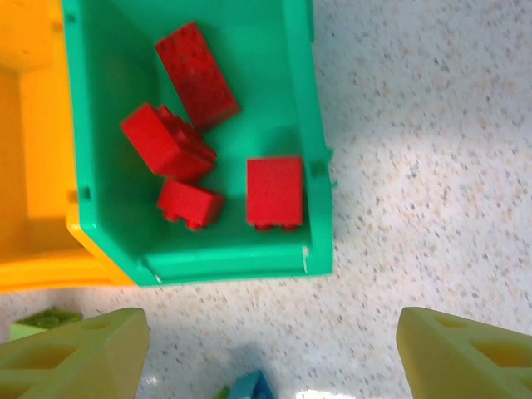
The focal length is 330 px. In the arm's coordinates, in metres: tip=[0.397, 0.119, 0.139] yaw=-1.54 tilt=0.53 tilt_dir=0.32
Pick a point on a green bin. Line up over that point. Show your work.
Green bin: at (320, 125)
Where the gripper would land: (299, 271)
Offset right in the picture ≈ 0.014 m
Offset up in the picture ≈ 0.071 m
Picture right, in the arm's axes = (cos(yaw), sin(yaw)) = (cos(-1.54), sin(-1.54)) = (0.031, -1.000)
Picture up, in the arm's axes = (-sin(yaw), cos(yaw)) = (1.000, 0.031)
Move = offset right × picture right + offset up × picture up = 0.014 × (0.031, -1.000) + 0.071 × (1.000, 0.031) = (0.071, -0.012) m
New position = tip + move = (0.397, 0.119) + (0.071, -0.012) = (0.468, 0.107) m
Distance to move = √(0.071² + (-0.012)²) = 0.072 m
Lined up before the move (within 0.02 m)? 0.072 ≥ 0.02, so no
